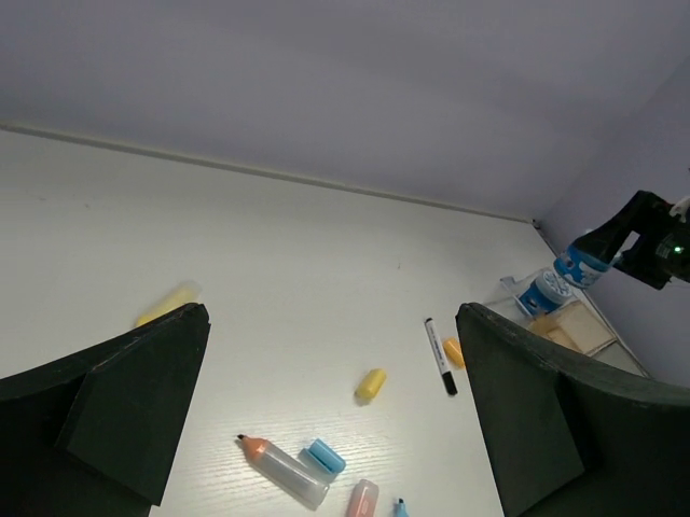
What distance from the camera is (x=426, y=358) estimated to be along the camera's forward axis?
1.928 feet

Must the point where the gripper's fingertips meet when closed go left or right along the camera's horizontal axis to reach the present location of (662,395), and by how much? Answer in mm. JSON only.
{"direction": "right", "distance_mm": 55}

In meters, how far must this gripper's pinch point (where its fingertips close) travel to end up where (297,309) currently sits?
0.416

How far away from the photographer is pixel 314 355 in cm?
51.9

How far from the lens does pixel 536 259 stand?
91.0 centimetres

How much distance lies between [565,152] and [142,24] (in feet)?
2.740

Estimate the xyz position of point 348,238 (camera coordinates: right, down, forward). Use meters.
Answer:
(0.001, -0.043, 0.706)

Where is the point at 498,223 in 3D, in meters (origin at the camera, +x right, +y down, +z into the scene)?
(0.342, -0.093, 0.956)

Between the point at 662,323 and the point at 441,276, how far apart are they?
45.1cm

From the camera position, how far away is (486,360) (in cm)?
12.2

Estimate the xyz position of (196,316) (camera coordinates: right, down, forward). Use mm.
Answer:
(-51, 17, 141)

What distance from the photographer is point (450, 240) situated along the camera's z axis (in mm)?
827

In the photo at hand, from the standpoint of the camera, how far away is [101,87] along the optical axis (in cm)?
61.6

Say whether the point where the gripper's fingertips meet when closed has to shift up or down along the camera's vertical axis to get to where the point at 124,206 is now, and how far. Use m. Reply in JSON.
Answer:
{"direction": "up", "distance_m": 0.095}

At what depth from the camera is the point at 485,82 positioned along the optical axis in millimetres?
749

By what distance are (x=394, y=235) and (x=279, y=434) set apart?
42.9 cm

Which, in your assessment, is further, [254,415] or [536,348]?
[254,415]

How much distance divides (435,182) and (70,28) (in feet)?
2.190

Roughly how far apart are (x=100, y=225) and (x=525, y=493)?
0.569 meters

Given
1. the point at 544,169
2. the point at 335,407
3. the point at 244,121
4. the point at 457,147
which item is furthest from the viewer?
the point at 544,169

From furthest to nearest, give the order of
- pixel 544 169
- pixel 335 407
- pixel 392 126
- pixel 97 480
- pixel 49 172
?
pixel 544 169 > pixel 392 126 > pixel 49 172 > pixel 335 407 > pixel 97 480

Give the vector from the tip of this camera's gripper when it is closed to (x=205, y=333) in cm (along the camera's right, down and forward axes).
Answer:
(-4.5, 0.8, 0.1)

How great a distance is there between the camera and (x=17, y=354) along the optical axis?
0.390 metres

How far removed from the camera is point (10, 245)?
46.2 centimetres

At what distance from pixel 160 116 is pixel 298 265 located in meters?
0.333

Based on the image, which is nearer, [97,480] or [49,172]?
[97,480]

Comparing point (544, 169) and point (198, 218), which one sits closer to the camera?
point (198, 218)
